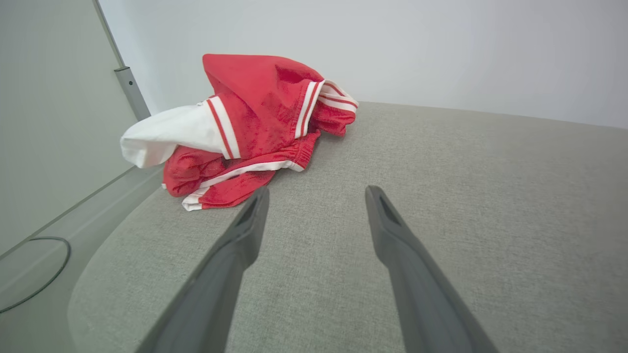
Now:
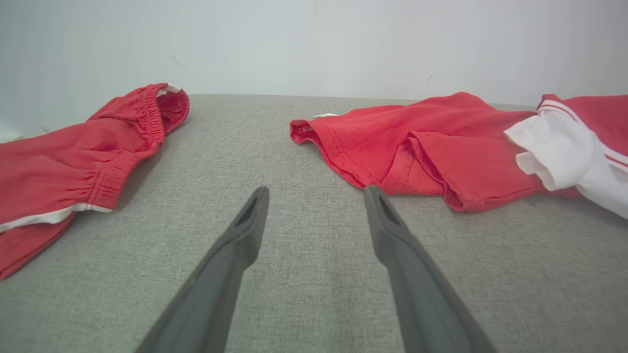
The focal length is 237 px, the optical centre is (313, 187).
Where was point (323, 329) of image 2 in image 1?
[480, 273]
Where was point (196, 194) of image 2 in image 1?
[358, 169]
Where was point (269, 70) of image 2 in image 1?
[379, 80]
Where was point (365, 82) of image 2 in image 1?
[471, 96]
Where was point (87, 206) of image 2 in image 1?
[292, 163]
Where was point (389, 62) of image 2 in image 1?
[500, 79]
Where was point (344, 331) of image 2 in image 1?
[497, 277]
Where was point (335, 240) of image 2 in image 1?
[481, 216]
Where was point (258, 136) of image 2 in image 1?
[394, 133]
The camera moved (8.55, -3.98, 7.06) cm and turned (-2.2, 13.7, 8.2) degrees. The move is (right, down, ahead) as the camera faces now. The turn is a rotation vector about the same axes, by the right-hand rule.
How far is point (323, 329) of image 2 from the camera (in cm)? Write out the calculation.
In image 1: (480, 273)
Lens distortion: small
Corrected for the turn = (480, 273) rotated by (2.2, -13.7, -8.2) degrees = (413, 235)
Parallax in y = 235 - 329 = -94 px
Pixels from centre = 235 - 187 = 48 px
Depth = (focal length × move down - pixels from centre × move ahead) / parallax = (237 × (-3.98) - 48 × 7.06) / (-94) = (-943.26 - 338.88) / (-94) = -1282.14 / (-94) = 13.6 cm
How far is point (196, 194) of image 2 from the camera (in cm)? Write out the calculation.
In image 1: (358, 169)
Lens distortion: small
Corrected for the turn = (358, 169) rotated by (2.2, -13.7, -8.2) degrees = (297, 158)
Parallax in x = 297 - 196 = 101 px
Pixels from centre = 297 - 313 = -16 px
Depth = (focal length × move right - pixels from centre × move ahead) / parallax = (237 × 8.55 - (-16) × 7.06) / 101 = (2026.35 - (-112.96)) / 101 = 2139.31 / 101 = 21.2 cm
